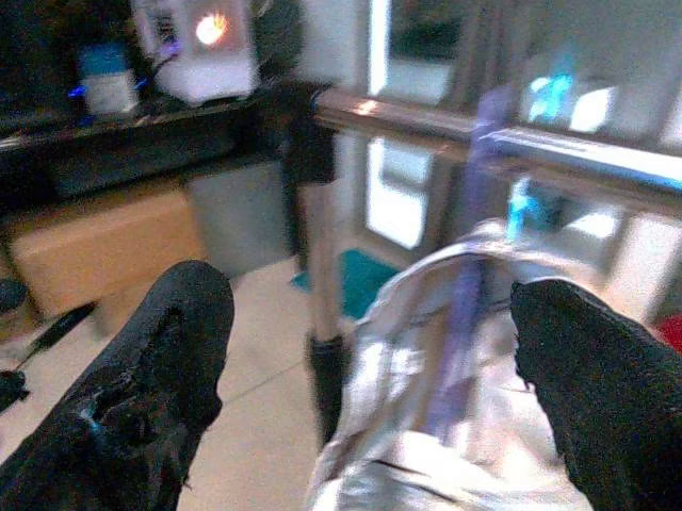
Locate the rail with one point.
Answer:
(466, 137)

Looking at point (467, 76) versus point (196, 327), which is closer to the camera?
point (196, 327)

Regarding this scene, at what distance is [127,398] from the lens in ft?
0.203

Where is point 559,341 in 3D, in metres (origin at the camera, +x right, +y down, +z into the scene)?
(0.043, 0.018, 0.085)

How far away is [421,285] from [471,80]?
2.808ft

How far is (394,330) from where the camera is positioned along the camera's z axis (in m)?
0.300

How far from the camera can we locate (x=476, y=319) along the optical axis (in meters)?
0.219

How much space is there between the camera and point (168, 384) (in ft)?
0.231

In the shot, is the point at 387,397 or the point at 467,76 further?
the point at 467,76

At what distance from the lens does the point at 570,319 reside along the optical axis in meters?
0.082

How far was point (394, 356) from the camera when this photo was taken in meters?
0.317

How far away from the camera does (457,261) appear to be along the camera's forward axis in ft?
0.720

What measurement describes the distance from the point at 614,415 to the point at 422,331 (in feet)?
0.748

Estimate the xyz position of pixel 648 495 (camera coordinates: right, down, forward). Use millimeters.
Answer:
(45, 36, 63)

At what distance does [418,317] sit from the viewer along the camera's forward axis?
28.5cm

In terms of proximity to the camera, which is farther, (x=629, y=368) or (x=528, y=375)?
(x=528, y=375)

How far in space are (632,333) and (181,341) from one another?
7.5cm

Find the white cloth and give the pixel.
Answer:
(426,427)

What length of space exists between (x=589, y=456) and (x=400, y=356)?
9.68 inches
